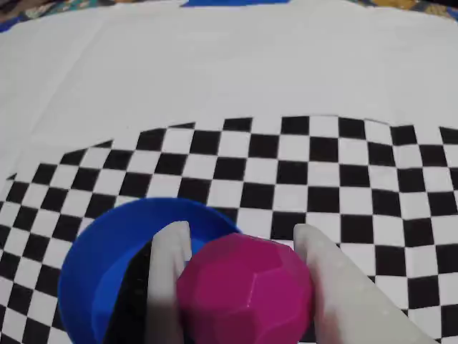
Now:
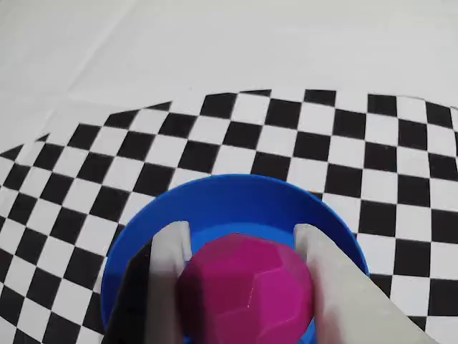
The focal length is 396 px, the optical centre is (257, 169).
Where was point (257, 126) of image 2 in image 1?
[183, 155]
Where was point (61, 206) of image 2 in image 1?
[30, 232]
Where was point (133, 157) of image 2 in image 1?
[84, 189]
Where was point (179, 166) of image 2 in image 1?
[119, 194]
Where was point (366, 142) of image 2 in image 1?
[279, 161]
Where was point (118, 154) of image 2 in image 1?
[72, 187]
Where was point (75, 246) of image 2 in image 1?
[42, 264]
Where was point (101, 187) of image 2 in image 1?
[60, 215]
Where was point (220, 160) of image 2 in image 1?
[152, 187]
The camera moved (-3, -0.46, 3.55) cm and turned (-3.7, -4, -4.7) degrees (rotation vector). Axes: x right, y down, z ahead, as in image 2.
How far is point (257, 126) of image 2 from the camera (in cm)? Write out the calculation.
Same point in image 1: (183, 155)
Lens distortion: small
Corrected for the turn = (183, 155) rotated by (3.7, 4, 4.7) degrees = (213, 125)
Parallax in x = 213 − 257 = -44 px
Pixels from centre = 213 − 257 = -44 px
Depth = (focal length × move right − pixels from centre × move ahead) / parallax = (396 × (-3) − (-44) × 3.55) / (-44) = (-1188 − (-156.2)) / (-44) = -1031.8 / (-44) = 23.4 cm
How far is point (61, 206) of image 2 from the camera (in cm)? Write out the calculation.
Same point in image 1: (30, 232)
Lens distortion: too large to triangulate
Estimated depth ≈ 20.3 cm
